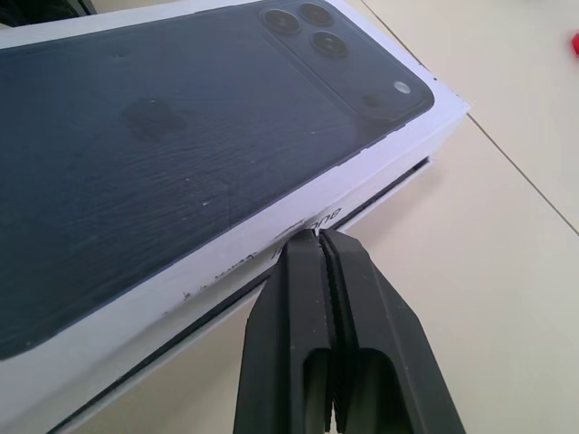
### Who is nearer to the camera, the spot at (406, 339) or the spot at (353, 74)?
The spot at (406, 339)

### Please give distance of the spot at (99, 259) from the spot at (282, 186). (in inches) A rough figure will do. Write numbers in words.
Two inches

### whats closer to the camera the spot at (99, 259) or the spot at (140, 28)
The spot at (99, 259)

